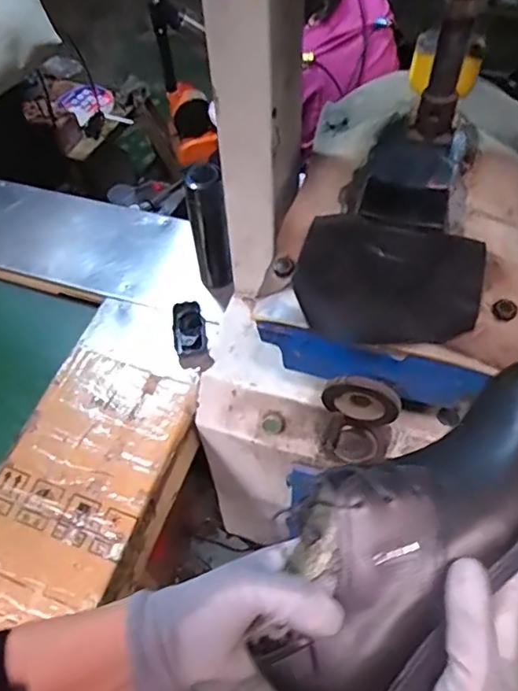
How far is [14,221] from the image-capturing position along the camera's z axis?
1.199 meters

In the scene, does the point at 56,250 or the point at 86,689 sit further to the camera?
the point at 56,250

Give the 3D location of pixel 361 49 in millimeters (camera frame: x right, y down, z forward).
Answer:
(230, -664, 1310)

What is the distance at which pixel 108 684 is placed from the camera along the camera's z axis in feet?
1.091

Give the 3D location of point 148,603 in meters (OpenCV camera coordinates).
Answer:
(-0.072, 0.168, 0.356)

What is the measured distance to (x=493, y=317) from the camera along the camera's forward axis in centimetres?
66.0

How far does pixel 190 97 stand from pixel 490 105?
1138 mm

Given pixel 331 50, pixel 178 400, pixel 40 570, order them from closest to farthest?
pixel 40 570, pixel 178 400, pixel 331 50

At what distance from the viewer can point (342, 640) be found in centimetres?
32.9

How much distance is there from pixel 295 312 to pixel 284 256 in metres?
0.085

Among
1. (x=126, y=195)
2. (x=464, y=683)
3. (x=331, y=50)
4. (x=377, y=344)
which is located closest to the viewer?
(x=464, y=683)

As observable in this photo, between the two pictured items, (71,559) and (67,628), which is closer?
(67,628)

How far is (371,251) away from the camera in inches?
27.89

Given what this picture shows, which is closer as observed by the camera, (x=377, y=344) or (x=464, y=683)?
(x=464, y=683)

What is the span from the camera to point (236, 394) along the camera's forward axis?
0.860 metres

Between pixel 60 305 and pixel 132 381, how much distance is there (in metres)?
0.311

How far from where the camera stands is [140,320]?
1026 mm

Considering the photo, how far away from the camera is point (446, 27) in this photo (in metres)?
0.510

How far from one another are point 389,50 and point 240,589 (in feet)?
4.432

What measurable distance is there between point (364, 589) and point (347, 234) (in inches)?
19.12

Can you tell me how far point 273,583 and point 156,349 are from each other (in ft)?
2.249

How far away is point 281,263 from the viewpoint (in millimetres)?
727

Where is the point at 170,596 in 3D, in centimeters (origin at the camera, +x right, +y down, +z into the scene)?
(-5.8, 16.4, 35.7)
